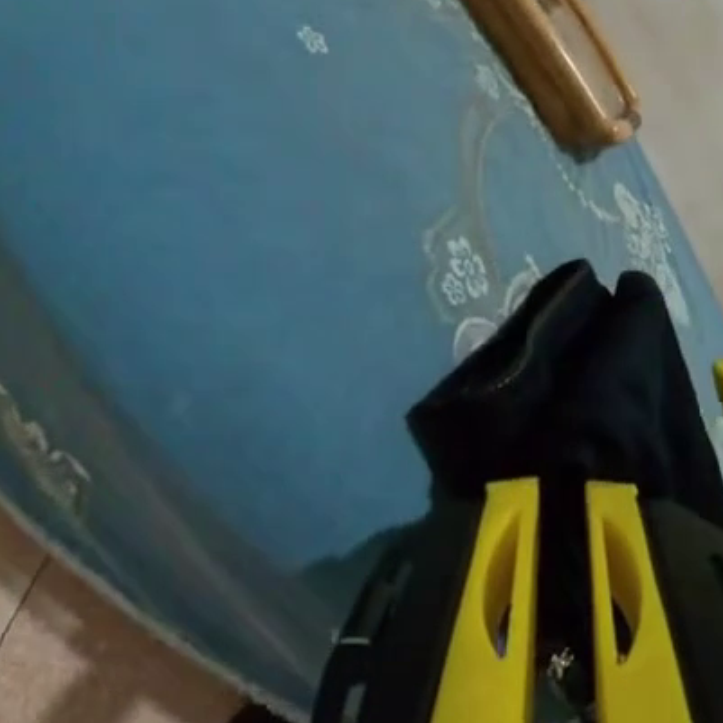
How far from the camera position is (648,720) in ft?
0.160

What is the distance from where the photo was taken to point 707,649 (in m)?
0.055

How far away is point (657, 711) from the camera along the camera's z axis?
0.162ft

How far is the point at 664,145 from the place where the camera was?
155.8 centimetres

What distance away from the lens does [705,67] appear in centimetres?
129.0

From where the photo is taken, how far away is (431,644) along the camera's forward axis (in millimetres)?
73

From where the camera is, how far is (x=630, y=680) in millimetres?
56

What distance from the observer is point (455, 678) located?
66mm

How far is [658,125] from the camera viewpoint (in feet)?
5.006
